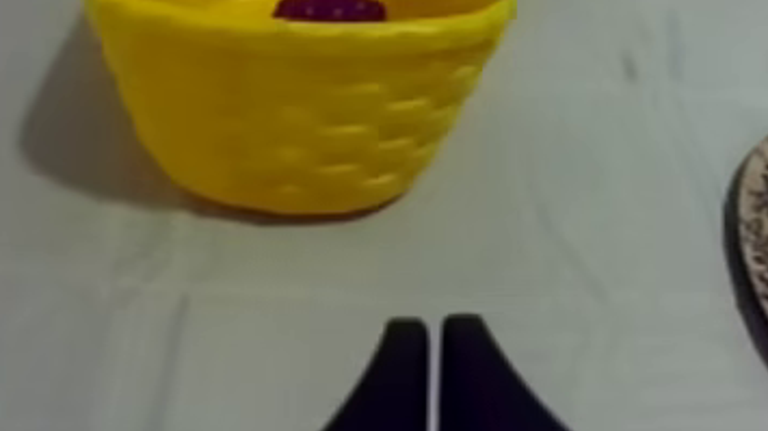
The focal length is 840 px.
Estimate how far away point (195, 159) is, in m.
0.371
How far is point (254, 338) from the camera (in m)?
0.346
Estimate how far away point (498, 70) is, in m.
0.520
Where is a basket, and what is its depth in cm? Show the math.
Location: (299, 85)
Endpoints: (91, 24), (507, 24)
Size in pixels = 507 - 91 = 416 px
Actual size ≈ 17.6 cm
Distance from the camera = focal length * actual size / size in pixels = 840 * 17.6 / 416 = 35.5 cm
